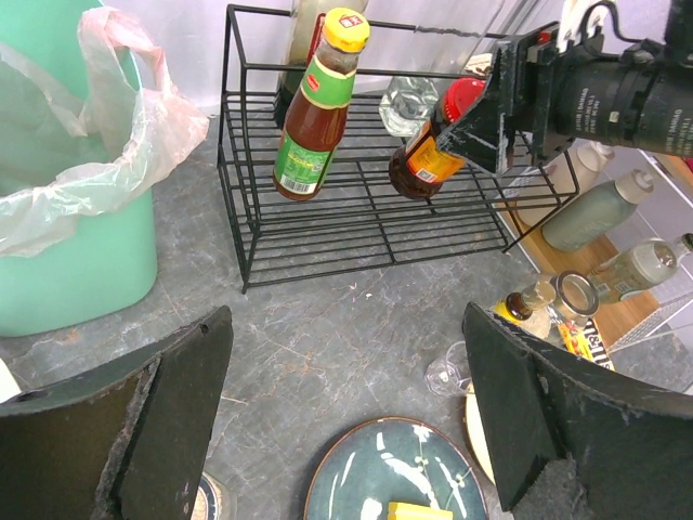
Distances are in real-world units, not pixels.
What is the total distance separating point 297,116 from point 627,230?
0.67 m

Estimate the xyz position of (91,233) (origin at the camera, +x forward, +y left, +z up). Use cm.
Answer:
(31.6, 19.7, 2.1)

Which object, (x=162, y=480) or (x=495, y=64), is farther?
(x=495, y=64)

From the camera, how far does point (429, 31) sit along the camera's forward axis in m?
0.47

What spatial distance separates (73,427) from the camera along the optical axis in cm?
6.4

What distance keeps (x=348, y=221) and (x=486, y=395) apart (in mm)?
517

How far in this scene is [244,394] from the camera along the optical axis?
0.48 m

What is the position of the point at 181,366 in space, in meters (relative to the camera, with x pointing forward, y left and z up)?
(0.105, 0.043, -0.026)

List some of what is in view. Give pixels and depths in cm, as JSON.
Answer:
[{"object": "blue plate", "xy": [368, 477], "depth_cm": 47.6}, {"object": "green bin", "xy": [65, 249], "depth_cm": 31.7}]

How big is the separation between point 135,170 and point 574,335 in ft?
2.04

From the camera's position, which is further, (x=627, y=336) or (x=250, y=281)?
(x=627, y=336)

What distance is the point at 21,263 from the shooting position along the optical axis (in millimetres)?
307

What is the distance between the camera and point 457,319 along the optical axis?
613mm

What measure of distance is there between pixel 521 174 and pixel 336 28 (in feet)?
1.66

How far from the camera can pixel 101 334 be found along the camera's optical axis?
463 mm

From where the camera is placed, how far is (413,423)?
50.2 cm

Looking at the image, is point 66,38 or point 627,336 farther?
point 627,336

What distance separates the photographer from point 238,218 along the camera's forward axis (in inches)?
22.81
